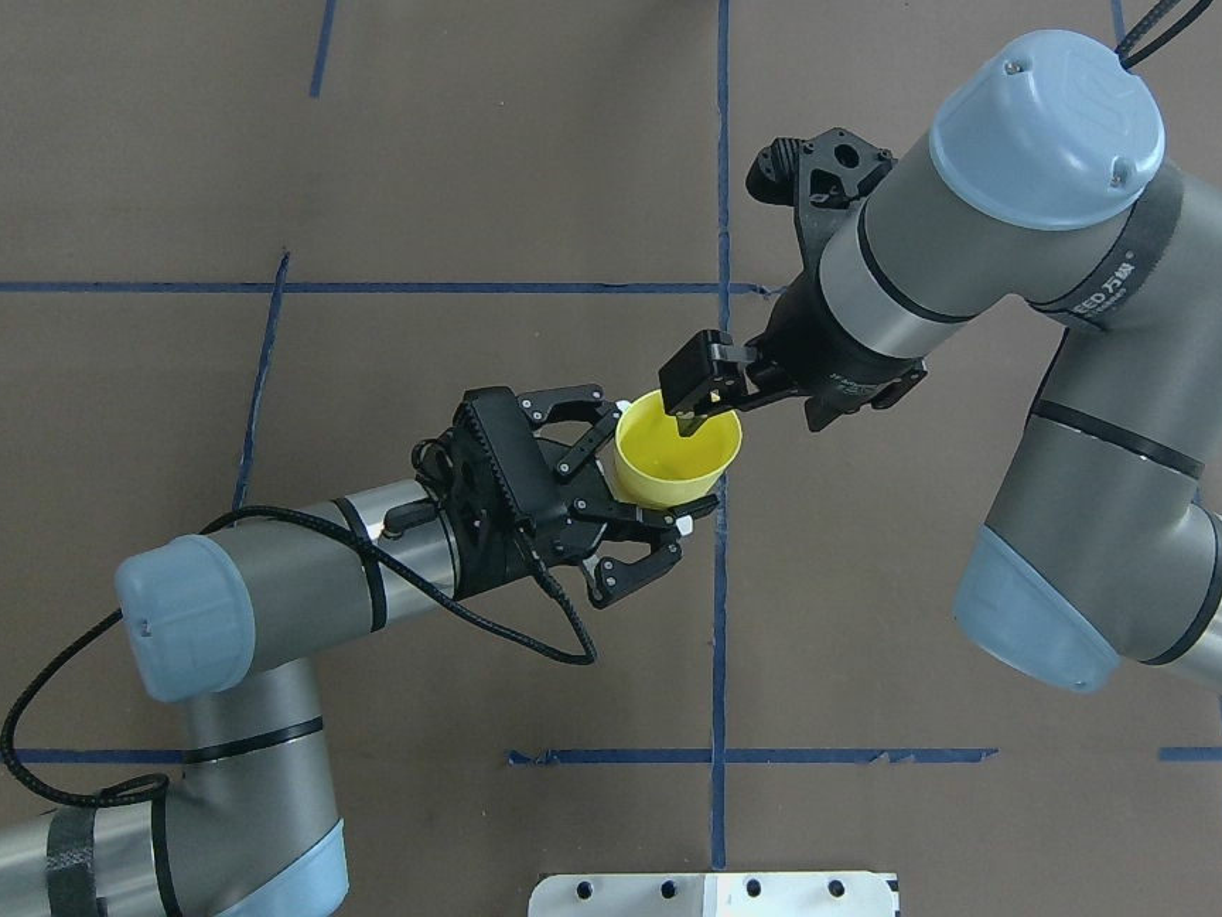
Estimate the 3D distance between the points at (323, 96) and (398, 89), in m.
0.073
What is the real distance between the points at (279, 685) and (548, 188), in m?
0.528
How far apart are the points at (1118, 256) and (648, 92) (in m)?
0.683
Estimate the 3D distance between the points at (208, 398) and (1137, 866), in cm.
84.0
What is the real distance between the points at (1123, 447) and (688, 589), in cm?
46.0
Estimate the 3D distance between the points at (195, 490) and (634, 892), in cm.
48.4
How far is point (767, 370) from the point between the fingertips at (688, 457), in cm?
15.2
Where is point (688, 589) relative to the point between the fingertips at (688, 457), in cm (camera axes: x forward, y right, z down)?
13.3, -0.8, 11.3
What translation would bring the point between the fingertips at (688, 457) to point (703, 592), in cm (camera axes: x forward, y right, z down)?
13.3, 0.5, 11.5
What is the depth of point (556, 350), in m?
0.876
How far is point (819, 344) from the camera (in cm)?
48.9
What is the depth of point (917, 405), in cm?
85.8
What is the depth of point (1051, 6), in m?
1.020
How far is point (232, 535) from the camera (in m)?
0.490
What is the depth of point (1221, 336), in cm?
40.2
